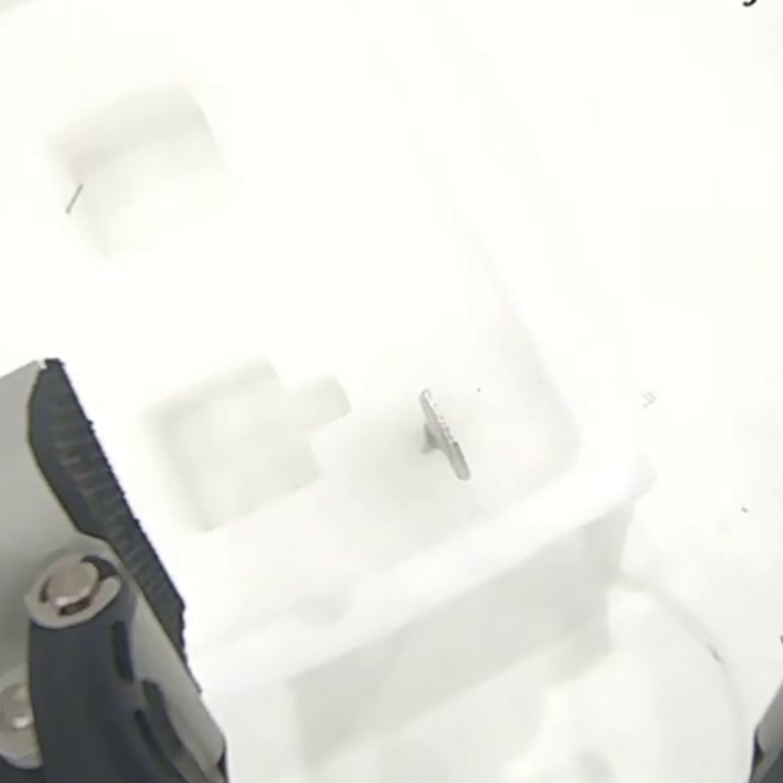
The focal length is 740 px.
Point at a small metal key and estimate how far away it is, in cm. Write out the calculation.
Pixel: (440, 434)
Edges: (419, 407), (461, 480)
Size in pixels = √((461 − 419)² + (480 − 407)²) = 84 px
Physical size ≈ 2.5 cm
Depth = focal length × physical size / size in pixels = 740 × 2.5 / 84 = 22.0 cm
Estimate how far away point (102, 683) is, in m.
0.08
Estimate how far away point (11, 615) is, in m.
0.09
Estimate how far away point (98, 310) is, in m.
0.23
